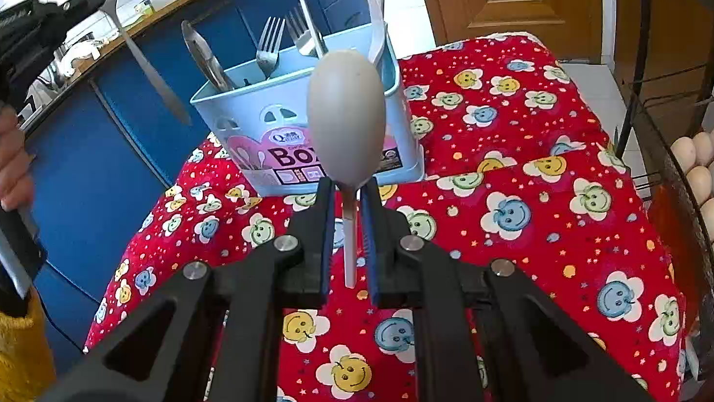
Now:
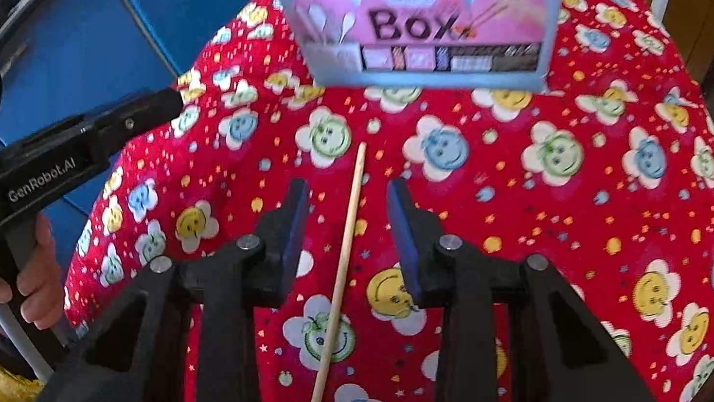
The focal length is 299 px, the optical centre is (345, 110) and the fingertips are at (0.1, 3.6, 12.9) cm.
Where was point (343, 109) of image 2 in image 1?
[270, 212]
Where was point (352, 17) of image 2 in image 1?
[262, 153]
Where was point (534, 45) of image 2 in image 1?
[391, 150]
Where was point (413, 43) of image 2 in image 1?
[304, 165]
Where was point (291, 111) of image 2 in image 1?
[240, 216]
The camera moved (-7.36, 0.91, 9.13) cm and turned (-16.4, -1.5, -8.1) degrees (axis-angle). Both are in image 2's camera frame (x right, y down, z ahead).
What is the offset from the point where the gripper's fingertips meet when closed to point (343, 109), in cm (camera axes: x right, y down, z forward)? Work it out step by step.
Match in image 1: (270, 212)
Lens distortion: too large to triangulate
Estimated depth ≈ 20.6 cm
Right of the camera = (x − centre x) × depth ÷ focal length = (343 − 345) × 20.6 ÷ 299 = -0.1 cm
Down from the camera = (y − centre y) × depth ÷ focal length = (109 − 110) × 20.6 ÷ 299 = -0.1 cm
Offset = (right, down, depth) − fingertips = (-0.1, -0.1, 20.6) − (0.1, 3.6, 12.9) = (-0.2, -3.7, 7.7) cm
Between the fingers? no
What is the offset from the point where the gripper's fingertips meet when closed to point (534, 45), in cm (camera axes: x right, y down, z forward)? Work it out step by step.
Match in image 1: (391, 150)
Lens distortion: too large to triangulate
Estimated depth ≈ 15.6 cm
Right of the camera ≈ 11.8 cm
Down from the camera ≈ -4.1 cm
Offset = (right, down, depth) − fingertips = (11.8, -4.1, 15.6) − (0.1, 3.6, 12.9) = (11.7, -7.7, 2.7) cm
Between the fingers? no
